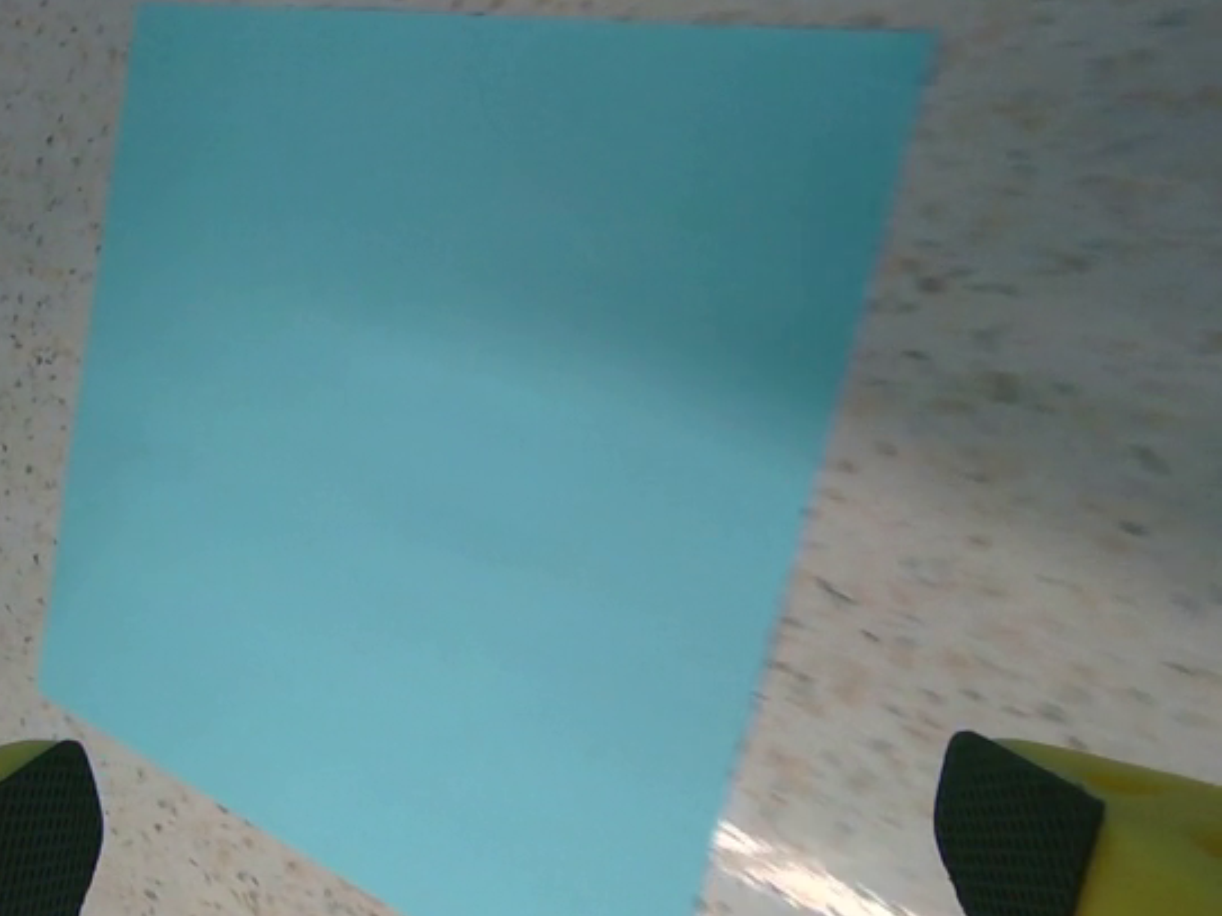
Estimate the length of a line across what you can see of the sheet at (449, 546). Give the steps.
Physical span ≈ 19.5 cm
Endpoints: (392, 905), (534, 23)
Span in the image = √((534 - 392)² + (905 - 23)²) = 893 px
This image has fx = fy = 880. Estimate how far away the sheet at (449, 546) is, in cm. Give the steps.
Distance from the camera = focal length · physical span / span in the image = 880 · 19.5 / 893 = 19.2 cm
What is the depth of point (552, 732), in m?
0.18
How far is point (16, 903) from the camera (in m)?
0.08
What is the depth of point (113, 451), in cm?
24.0
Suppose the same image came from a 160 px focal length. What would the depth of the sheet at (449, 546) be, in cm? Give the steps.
Distance from the camera = focal length · physical span / span in the image = 160 · 19.5 / 893 = 3.5 cm
